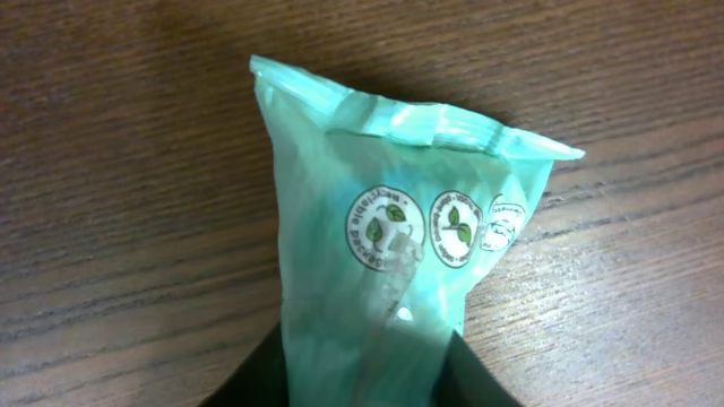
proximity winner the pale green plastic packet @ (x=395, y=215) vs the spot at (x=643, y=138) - The pale green plastic packet @ (x=395, y=215)
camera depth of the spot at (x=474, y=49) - 9.8 cm
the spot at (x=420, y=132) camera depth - 9.3 cm
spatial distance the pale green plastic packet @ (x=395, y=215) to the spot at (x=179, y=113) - 6.0 cm
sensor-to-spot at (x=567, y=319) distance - 12.7 cm
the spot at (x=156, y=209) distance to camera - 9.7 cm
